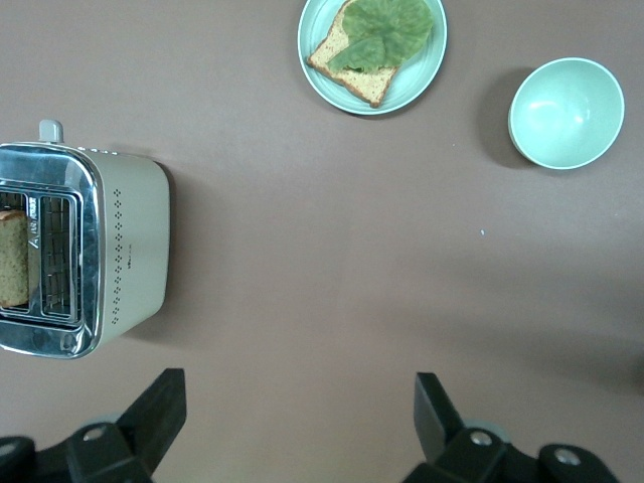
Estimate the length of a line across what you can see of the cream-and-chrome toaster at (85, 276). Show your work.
True size ≈ 24.6 cm
Edges: (85, 148), (85, 354)
Apparent size = 354 - 148 = 206 px
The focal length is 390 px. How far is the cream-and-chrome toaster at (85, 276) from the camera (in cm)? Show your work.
Distance = focal length · true size / apparent size = 390 · 24.6 / 206 = 46.6 cm
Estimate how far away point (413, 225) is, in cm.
57.4
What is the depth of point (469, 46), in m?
0.533
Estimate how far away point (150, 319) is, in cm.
63.4
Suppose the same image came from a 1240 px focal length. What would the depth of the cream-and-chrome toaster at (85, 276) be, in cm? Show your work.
Distance = focal length · true size / apparent size = 1240 · 24.6 / 206 = 148.1 cm
